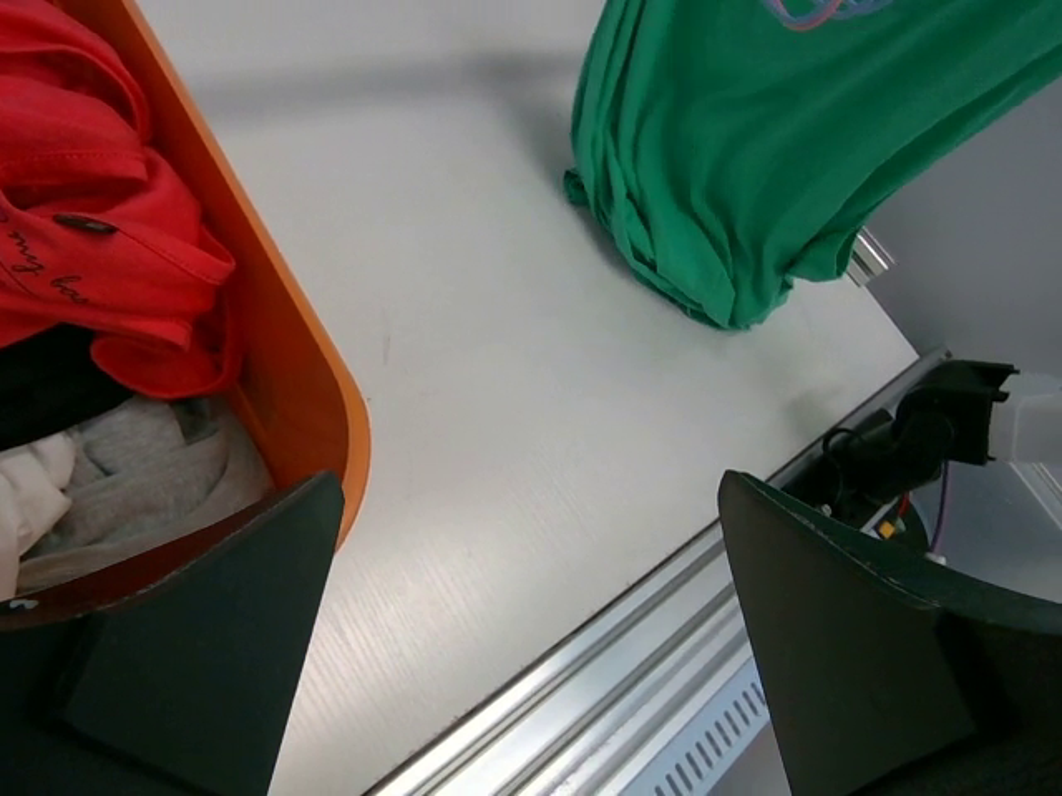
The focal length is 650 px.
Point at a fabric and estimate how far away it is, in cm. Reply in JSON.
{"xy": [53, 388], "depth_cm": 25.2}
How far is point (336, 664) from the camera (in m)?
0.36
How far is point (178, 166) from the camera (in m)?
0.29
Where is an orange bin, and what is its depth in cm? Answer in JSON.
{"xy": [296, 398], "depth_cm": 28.8}
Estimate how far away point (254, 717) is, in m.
0.11
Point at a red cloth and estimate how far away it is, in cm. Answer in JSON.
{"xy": [108, 249], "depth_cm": 22.6}
